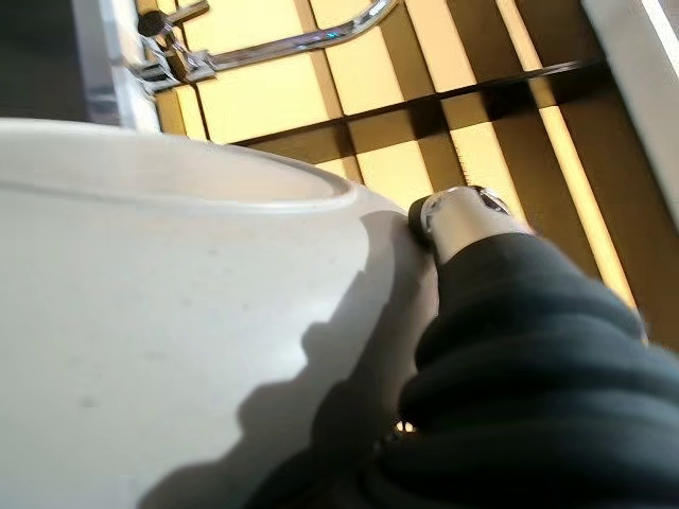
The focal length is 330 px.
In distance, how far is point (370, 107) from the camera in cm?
52.9

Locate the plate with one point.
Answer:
[159, 338]

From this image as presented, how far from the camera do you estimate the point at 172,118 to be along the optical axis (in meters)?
0.490
